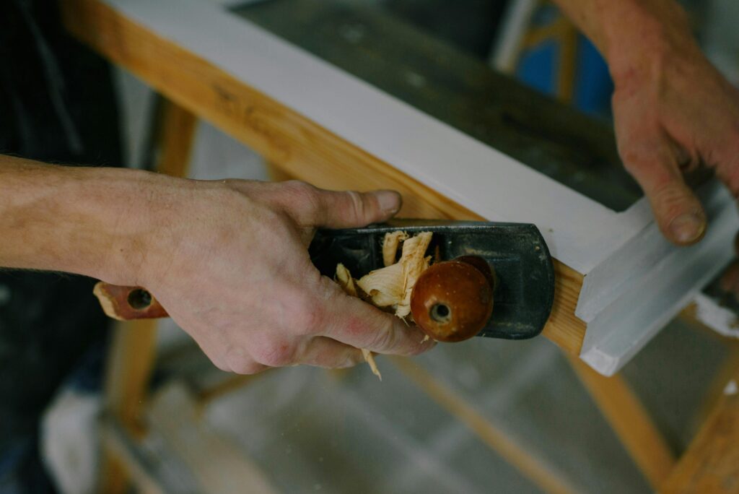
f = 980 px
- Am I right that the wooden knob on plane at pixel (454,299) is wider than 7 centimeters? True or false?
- false
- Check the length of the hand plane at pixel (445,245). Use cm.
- 24.1 centimeters
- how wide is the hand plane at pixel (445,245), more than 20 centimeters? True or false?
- false
